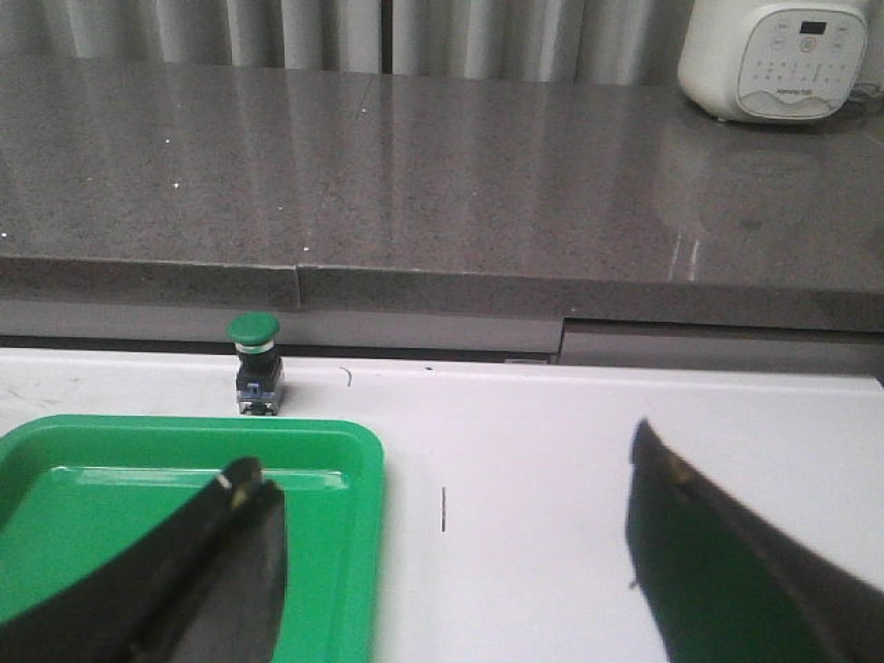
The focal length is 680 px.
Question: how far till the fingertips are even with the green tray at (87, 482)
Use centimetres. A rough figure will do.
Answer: 30

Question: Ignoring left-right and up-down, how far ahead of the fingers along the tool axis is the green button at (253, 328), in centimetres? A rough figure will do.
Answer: 37

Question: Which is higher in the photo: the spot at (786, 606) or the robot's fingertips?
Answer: the robot's fingertips

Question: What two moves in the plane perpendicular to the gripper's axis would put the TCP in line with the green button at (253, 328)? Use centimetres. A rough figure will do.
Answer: 14 to the left; 12 down

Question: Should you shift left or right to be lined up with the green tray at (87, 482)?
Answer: left

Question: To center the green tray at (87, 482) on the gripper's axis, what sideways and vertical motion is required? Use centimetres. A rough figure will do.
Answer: 25 to the left; 20 down

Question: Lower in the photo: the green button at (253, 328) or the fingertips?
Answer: the fingertips

